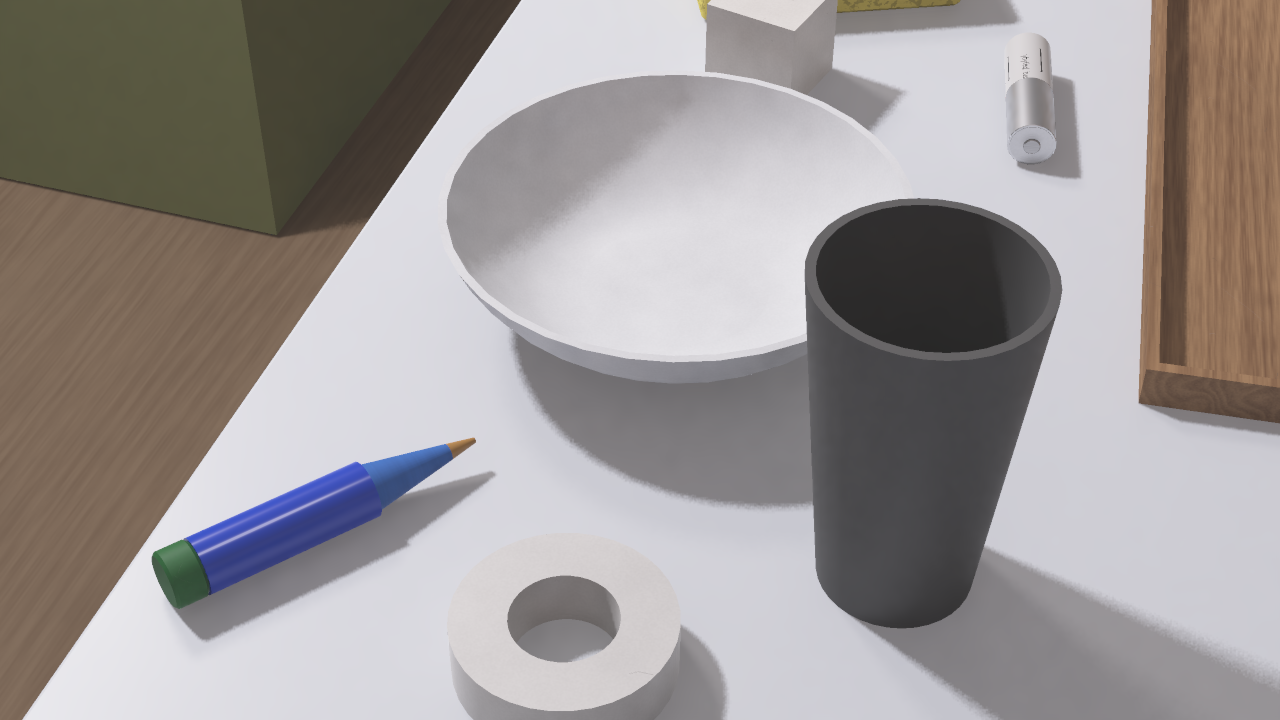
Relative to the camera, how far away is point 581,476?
24.42 inches

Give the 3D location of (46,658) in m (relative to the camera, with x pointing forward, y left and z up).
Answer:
(1.553, 0.470, -0.236)

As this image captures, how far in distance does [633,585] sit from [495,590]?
0.039 meters

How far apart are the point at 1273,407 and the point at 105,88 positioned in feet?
4.848

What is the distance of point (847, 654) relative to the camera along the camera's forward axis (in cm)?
56.7

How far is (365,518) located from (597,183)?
0.178 meters

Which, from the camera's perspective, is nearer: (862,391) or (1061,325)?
(862,391)

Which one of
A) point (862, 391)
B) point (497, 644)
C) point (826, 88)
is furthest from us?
point (826, 88)

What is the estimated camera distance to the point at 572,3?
831 mm

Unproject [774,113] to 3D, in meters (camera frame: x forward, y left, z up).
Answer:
(0.714, -0.049, 0.090)

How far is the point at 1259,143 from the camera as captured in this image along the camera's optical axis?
75.1cm

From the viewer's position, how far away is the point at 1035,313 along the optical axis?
0.526m

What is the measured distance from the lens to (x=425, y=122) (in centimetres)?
210.4

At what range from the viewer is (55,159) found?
6.496 feet

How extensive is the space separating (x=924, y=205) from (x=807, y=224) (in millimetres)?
163

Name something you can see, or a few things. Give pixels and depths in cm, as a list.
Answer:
- marker (291, 523): 58.2 cm
- battery (1029, 99): 74.6 cm

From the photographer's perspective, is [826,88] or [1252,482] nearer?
[1252,482]

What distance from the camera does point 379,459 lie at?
626 millimetres
